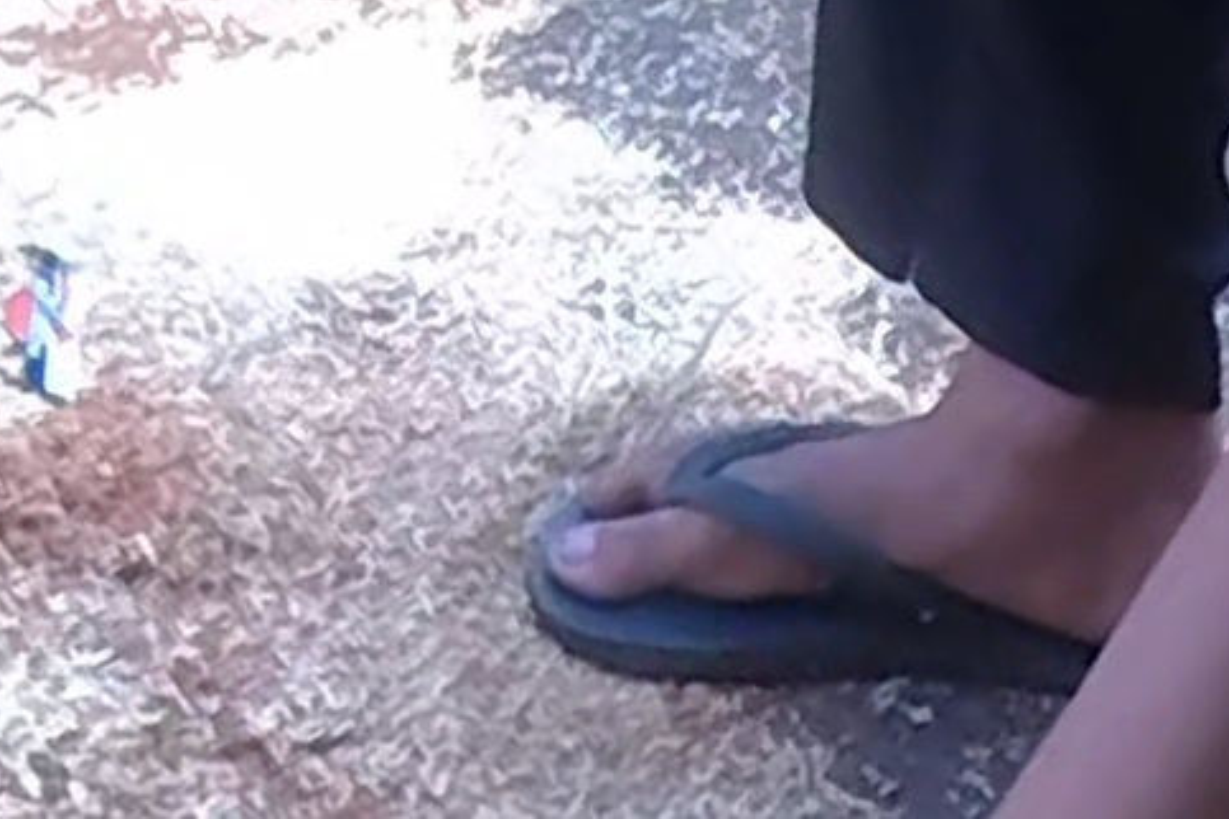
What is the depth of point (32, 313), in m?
0.614
